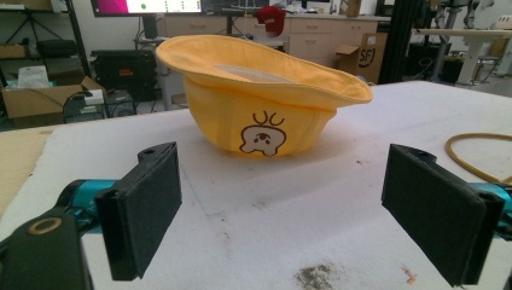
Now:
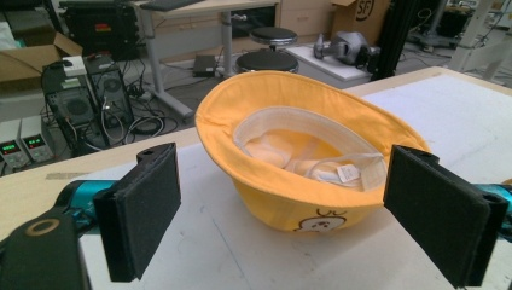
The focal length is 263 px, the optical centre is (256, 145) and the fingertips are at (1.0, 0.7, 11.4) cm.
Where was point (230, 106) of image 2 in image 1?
[194, 54]
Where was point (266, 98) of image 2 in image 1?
[230, 58]
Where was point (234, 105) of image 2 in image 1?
[199, 55]
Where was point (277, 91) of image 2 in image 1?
[241, 54]
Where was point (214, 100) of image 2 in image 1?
[178, 43]
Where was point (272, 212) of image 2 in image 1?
[215, 121]
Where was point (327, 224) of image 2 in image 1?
[269, 139]
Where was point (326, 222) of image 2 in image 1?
[267, 136]
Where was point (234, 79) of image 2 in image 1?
[201, 36]
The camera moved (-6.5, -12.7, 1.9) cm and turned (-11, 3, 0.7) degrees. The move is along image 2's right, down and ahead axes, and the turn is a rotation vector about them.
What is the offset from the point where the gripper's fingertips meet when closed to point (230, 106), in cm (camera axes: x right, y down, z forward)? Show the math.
Same point in image 1: (194, 54)
Lens distortion: small
With the camera's turn undone = (194, 54) rotated by (11, -3, -0.7) degrees = (171, -8)
Disparity in y = -8 − 106 = -114 px
Pixels from centre = -8 − 145 = -153 px
Depth = (focal length × move down − pixels from centre × move ahead) ÷ disparity = (263 × (-12.7) − (-153) × 1.9) ÷ (-114) = (-3340.1 − (-290.7)) ÷ (-114) = -3049.4 ÷ (-114) = 26.7 cm
Right of the camera = (x − centre x) × depth ÷ focal length = (230 − 256) × 26.7 ÷ 263 = -2.6 cm
Down from the camera = (y − centre y) × depth ÷ focal length = (106 − 145) × 26.7 ÷ 263 = -4.0 cm
From the fingertips = (right, down, depth) − fingertips = (-2.6, -4.0, 26.7) − (1.0, 0.7, 11.4) = (-3.6, -4.7, 15.3) cm
Is that point where the fingertips would close? no
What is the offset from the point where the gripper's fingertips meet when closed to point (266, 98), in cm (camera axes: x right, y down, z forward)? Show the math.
Same point in image 1: (230, 58)
Lens distortion: small
With the camera's turn undone = (230, 58) rotated by (11, -3, -0.7) degrees = (212, -3)
Disparity in y = -3 − 98 = -101 px
Pixels from centre = -3 − 145 = -148 px
Depth = (focal length × move down − pixels from centre × move ahead) ÷ disparity = (263 × (-12.7) − (-148) × 1.9) ÷ (-101) = (-3340.1 − (-281.2)) ÷ (-101) = -3058.9 ÷ (-101) = 30.3 cm
Right of the camera = (x − centre x) × depth ÷ focal length = (266 − 256) × 30.3 ÷ 263 = 1.2 cm
Down from the camera = (y − centre y) × depth ÷ focal length = (98 − 145) × 30.3 ÷ 263 = -5.4 cm
From the fingertips = (right, down, depth) − fingertips = (1.2, -5.4, 30.3) − (1.0, 0.7, 11.4) = (0.2, -6.1, 18.9) cm
Is that point where the fingertips would close? no
